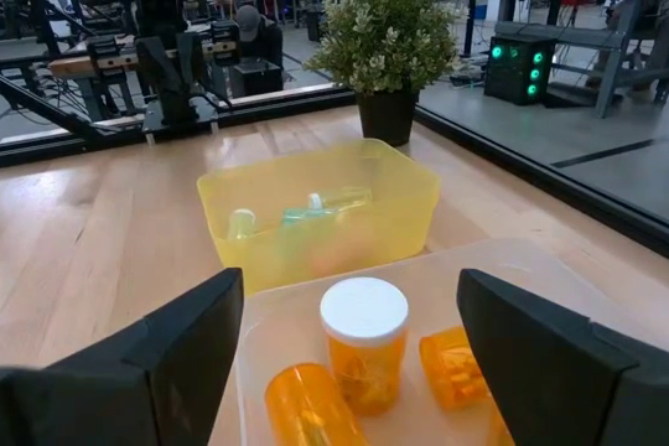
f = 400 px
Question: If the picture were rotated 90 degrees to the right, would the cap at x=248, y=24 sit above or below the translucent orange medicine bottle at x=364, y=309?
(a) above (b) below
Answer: (a)

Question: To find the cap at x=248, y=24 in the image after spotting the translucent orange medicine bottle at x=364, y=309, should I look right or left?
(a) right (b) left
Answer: (b)

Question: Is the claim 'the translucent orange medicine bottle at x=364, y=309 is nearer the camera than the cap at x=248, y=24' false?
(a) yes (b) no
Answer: (b)

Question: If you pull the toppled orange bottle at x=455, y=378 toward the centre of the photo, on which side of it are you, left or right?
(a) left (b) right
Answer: (a)

